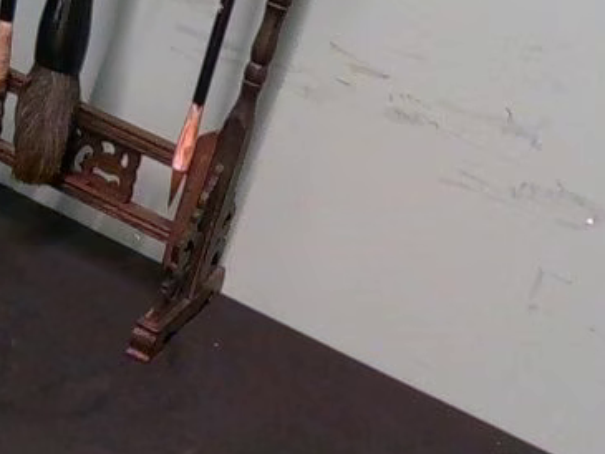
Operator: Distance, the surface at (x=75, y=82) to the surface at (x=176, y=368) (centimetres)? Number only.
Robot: 16.6
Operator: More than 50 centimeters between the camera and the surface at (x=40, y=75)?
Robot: no
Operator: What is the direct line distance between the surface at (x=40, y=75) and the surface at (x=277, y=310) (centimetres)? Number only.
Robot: 20.3
